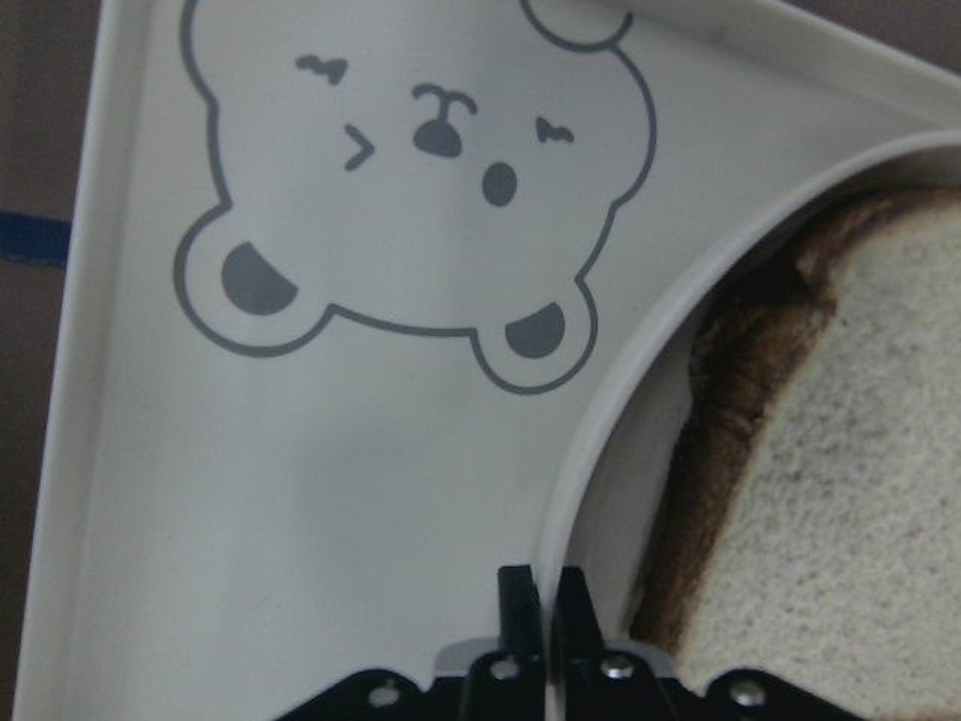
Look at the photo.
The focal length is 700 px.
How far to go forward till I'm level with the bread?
1.3 centimeters.
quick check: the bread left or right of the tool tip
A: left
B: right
B
